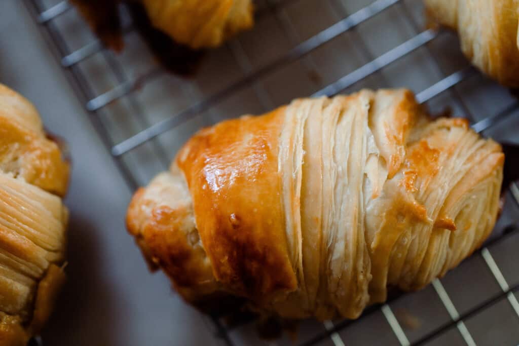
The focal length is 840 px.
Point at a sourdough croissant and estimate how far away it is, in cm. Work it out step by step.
Location: (321, 203)
Endpoints: (132, 232), (500, 178)
Apparent span = √((500 − 132)² + (232 − 178)²) = 372 px
Actual span ≈ 12.0 cm
Distance = focal length × actual span / apparent span = 840 × 12.0 / 372 = 27.1 cm
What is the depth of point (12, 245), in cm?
26.9
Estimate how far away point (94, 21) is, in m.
0.329
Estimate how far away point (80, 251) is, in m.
0.323
